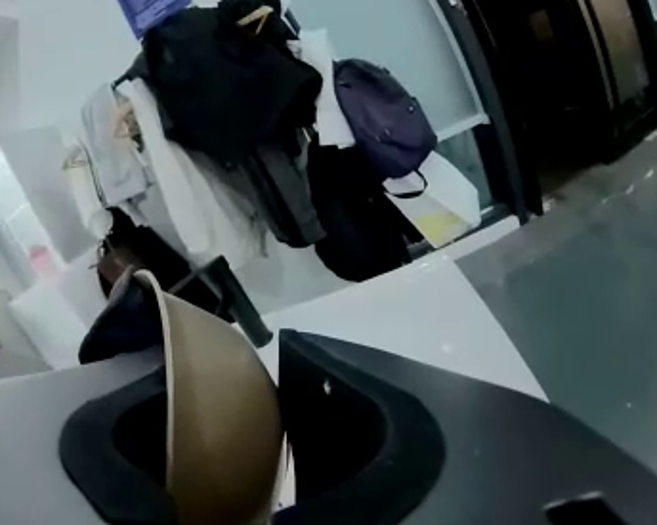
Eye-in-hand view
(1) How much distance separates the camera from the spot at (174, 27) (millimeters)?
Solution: 595 mm
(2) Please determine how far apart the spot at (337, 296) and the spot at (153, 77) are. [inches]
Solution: 31.1 in
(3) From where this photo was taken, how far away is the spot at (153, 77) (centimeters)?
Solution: 61.9 cm
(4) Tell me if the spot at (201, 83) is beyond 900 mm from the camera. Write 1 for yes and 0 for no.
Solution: 0
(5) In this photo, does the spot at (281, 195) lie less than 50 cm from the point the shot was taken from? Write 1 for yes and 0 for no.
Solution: 0
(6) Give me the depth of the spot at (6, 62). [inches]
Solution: 26.4 in
